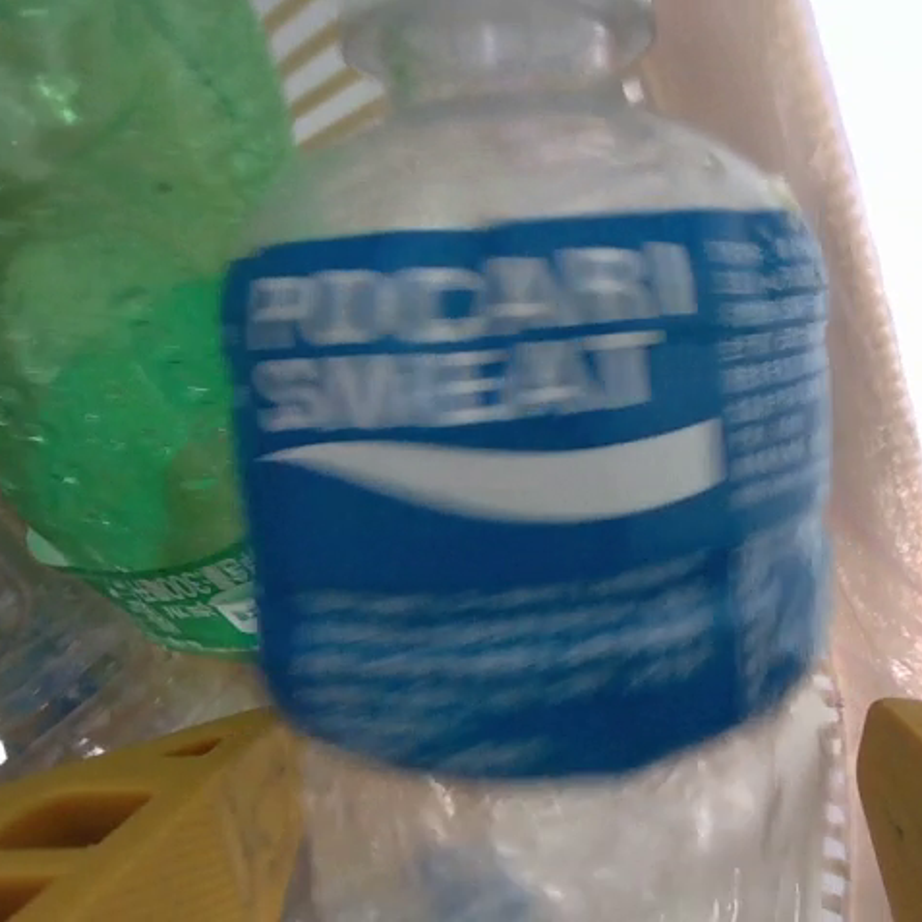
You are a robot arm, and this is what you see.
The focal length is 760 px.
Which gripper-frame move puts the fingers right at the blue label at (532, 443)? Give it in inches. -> left by 0.2in; up by 1.6in; back by 0.1in
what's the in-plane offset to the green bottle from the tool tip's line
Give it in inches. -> left by 2.7in; up by 1.2in
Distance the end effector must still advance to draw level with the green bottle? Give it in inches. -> ~1.0in
